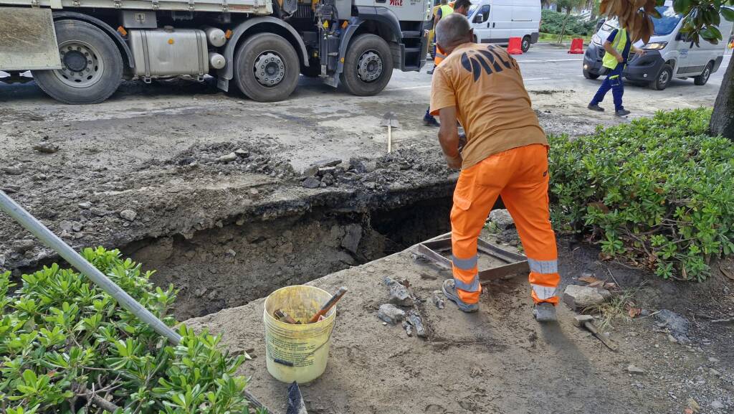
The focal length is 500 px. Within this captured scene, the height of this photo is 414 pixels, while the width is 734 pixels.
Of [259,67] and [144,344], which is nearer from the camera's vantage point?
[144,344]

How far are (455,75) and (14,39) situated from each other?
6370mm

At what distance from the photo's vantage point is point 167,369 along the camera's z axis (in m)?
1.75

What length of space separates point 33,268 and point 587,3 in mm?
43198

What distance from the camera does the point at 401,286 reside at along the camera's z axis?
346 cm

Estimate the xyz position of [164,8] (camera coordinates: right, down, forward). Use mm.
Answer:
(-2968, -2899, 7352)

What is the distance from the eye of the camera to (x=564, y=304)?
3.55m

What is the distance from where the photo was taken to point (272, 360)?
103 inches

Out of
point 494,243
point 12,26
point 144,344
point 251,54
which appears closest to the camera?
point 144,344

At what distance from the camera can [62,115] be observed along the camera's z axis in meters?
6.61

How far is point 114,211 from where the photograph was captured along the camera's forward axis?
415 cm

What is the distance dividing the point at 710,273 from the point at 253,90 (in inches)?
274

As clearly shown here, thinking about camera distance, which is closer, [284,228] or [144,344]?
[144,344]

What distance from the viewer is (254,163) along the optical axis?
5309 mm

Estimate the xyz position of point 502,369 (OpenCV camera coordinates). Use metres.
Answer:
(0.78, 0.94, 2.88)

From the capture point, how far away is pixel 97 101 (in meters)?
7.42

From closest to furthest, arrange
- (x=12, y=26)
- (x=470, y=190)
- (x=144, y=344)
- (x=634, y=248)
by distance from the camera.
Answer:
(x=144, y=344) < (x=470, y=190) < (x=634, y=248) < (x=12, y=26)

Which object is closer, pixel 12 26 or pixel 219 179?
pixel 219 179

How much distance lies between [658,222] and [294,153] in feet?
12.4

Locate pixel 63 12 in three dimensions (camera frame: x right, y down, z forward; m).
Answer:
(-4.16, -2.66, 6.88)

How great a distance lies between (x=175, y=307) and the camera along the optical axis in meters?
4.06

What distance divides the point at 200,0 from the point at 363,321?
625 cm

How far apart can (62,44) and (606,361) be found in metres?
7.57
